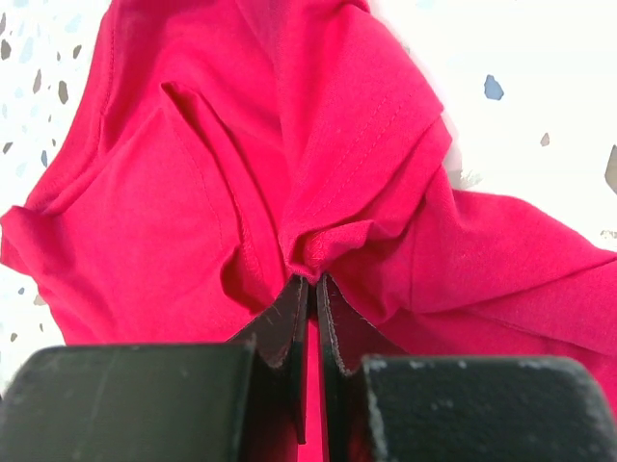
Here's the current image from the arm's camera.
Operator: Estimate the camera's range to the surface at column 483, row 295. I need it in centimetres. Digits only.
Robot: 14
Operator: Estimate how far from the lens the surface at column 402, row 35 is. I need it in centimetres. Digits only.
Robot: 17
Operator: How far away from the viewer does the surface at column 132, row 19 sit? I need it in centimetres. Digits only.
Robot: 22
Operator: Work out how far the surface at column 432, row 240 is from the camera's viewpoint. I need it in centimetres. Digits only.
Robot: 15
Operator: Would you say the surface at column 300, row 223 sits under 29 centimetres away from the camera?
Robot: yes
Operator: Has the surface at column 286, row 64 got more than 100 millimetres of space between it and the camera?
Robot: yes
